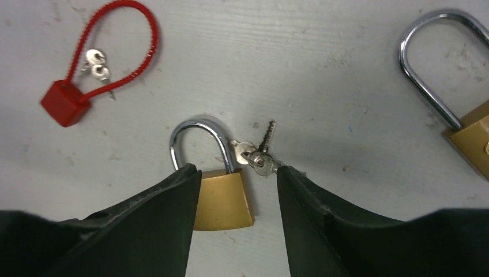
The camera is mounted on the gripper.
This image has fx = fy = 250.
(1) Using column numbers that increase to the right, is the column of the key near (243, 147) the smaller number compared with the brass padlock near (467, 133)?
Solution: yes
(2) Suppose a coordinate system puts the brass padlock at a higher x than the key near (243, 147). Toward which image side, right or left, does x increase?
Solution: right
